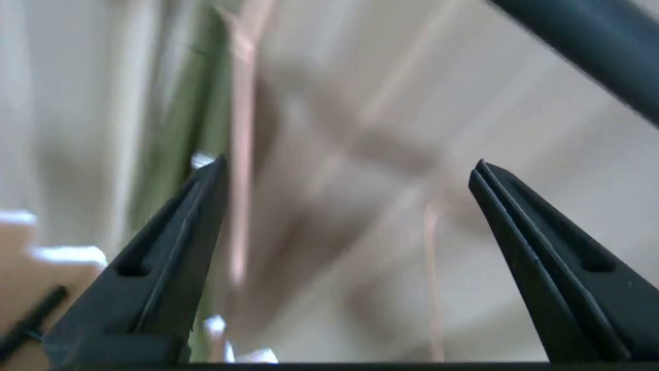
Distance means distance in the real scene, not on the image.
est. distance point 629,128 to point 466,86 ... 20.0 centimeters
which farther point 27,80 vs point 466,86 ... point 27,80
3D distance between point 635,198 and point 420,174 ... 29.3 centimeters
